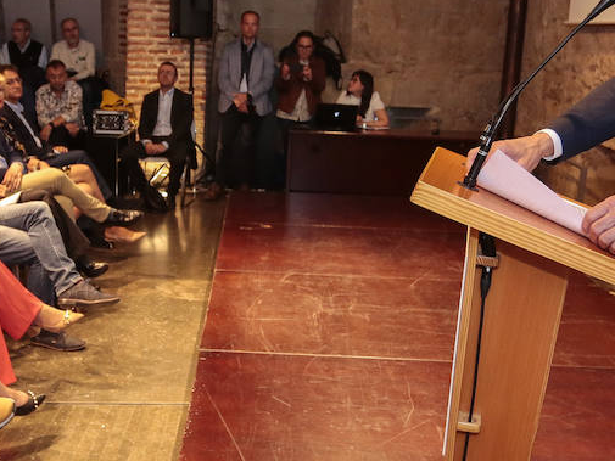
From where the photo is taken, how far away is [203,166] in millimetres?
7714

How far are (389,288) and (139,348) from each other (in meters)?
1.42

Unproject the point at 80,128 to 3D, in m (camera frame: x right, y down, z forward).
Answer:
(-1.73, -0.78, 6.89)

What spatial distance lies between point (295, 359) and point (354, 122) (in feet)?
13.4

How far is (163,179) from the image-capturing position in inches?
258

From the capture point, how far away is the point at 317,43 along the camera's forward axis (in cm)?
791

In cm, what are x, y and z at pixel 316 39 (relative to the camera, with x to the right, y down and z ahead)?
(6, -165, 799)

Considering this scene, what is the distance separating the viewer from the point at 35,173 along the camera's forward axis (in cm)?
482

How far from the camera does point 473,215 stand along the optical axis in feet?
4.95

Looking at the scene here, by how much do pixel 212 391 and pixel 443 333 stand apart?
1178 mm

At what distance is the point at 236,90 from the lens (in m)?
7.59

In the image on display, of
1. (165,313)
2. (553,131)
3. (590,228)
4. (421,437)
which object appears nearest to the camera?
(590,228)

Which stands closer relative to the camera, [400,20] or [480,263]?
[480,263]

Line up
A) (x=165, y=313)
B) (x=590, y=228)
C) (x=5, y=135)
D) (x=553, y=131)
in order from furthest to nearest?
(x=5, y=135) → (x=165, y=313) → (x=553, y=131) → (x=590, y=228)

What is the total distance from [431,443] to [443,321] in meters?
1.22

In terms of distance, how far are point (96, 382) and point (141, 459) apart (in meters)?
0.62

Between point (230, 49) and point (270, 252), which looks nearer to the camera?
point (270, 252)

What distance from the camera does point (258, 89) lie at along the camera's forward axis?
7581mm

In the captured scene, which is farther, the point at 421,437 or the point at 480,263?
the point at 421,437

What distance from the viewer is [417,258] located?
5.25 metres

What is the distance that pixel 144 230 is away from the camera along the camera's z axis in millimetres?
5817

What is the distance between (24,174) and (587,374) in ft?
9.77

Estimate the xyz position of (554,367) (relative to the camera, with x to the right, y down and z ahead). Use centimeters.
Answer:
(93, 52, 366)
